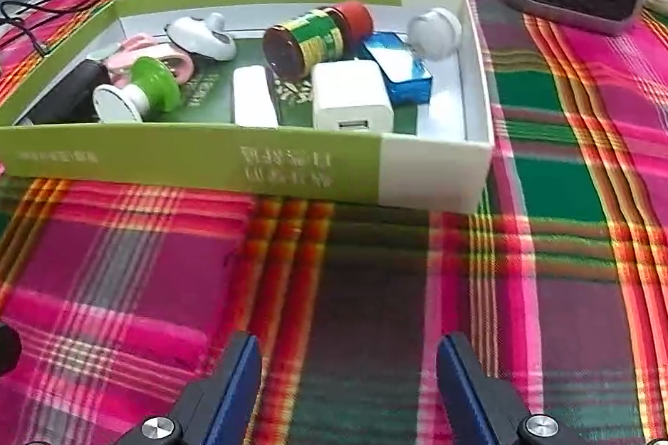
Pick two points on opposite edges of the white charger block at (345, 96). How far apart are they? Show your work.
True span ≈ 3.2 cm
Edges: (312, 96), (387, 96)
Span in the image = 387 − 312 = 75 px
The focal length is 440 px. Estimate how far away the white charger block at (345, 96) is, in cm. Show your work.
Distance from the camera = focal length × true span ÷ span in the image = 440 × 3.2 ÷ 75 = 18.8 cm
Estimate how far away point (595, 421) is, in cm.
11.1
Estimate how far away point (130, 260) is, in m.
0.155
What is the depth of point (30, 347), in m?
0.131
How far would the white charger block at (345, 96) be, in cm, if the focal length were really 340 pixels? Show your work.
Distance from the camera = focal length × true span ÷ span in the image = 340 × 3.2 ÷ 75 = 14.5 cm
